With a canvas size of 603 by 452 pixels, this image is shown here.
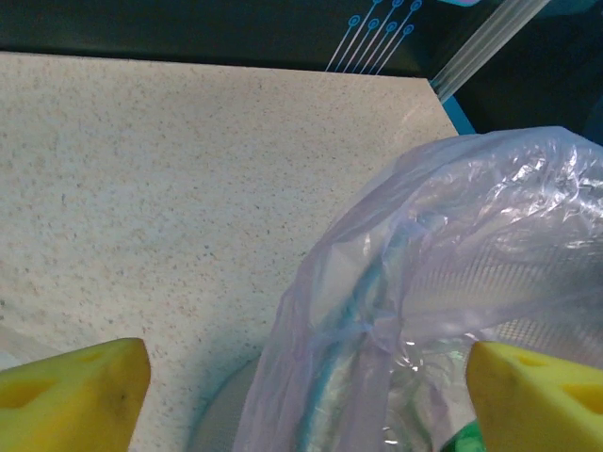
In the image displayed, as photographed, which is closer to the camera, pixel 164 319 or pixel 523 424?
pixel 523 424

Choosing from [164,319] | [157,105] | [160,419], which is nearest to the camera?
[160,419]

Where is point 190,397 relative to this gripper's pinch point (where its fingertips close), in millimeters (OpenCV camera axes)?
(-96, 113, 218)

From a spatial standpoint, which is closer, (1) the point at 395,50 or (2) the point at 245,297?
(2) the point at 245,297

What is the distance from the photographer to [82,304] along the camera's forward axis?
1.011ft

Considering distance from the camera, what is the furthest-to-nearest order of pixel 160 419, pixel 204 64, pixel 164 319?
pixel 204 64, pixel 164 319, pixel 160 419

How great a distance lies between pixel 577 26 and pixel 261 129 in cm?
49.9

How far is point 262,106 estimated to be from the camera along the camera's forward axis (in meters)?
0.493

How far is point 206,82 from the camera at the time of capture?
1.547 ft

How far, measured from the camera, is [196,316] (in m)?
0.342

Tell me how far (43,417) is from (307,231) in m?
0.381

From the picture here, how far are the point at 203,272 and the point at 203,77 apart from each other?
0.865 ft

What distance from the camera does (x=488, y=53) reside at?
645 millimetres

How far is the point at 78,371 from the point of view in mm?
72

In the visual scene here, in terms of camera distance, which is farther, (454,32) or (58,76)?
(454,32)

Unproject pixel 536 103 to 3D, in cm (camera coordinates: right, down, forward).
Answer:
(39.3, -20.5, 60.6)

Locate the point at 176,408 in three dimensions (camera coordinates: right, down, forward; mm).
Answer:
(-104, 153, 304)

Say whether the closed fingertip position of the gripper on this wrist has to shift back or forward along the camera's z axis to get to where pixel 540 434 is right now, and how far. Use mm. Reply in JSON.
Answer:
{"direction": "back", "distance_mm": 28}

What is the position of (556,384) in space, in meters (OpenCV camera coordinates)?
(0.047, 0.029, 0.066)

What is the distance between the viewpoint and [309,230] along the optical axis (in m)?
0.438

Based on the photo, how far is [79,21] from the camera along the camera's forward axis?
380 mm

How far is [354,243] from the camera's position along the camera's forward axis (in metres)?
0.104

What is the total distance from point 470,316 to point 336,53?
0.511 m

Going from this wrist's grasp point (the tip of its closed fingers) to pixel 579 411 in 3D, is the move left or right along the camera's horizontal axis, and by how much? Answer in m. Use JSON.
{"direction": "right", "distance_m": 0.044}

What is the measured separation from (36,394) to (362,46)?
60.9cm

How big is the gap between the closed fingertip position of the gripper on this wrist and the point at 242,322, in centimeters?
27.7

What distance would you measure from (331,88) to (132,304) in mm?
422
